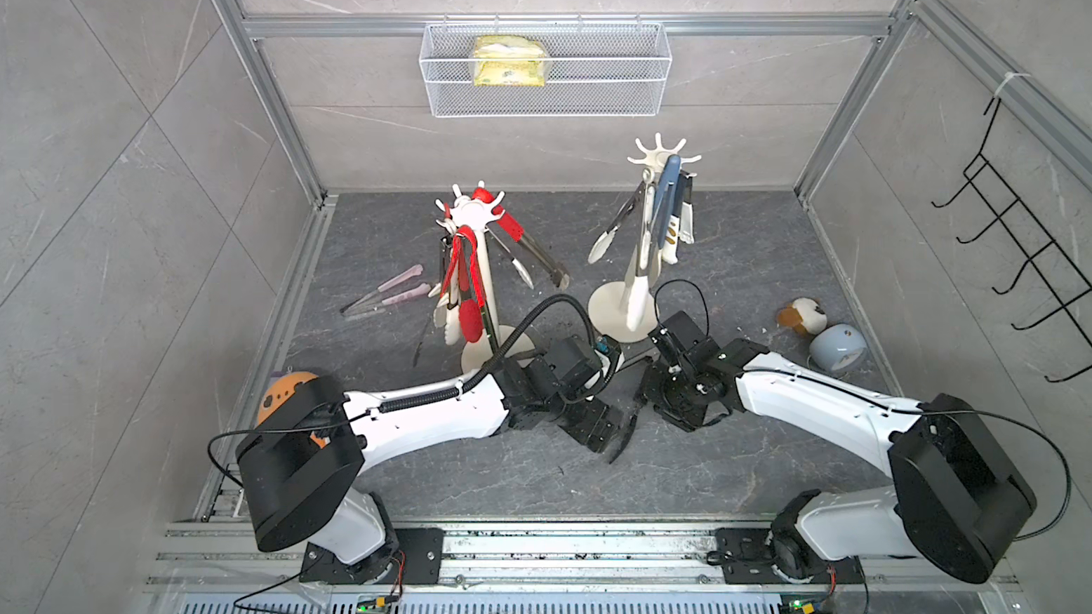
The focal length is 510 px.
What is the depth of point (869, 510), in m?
0.533
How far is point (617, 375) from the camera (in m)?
0.922
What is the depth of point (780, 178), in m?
1.254
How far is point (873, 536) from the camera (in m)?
0.536
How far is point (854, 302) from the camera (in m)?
1.095
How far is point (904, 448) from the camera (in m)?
0.437
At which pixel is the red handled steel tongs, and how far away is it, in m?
(555, 273), 0.853 m
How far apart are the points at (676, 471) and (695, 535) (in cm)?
9.2
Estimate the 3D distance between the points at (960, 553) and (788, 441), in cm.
45.4
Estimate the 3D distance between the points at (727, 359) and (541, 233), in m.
0.587
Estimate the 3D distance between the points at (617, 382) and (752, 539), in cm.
30.4
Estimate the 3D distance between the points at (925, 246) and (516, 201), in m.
0.809
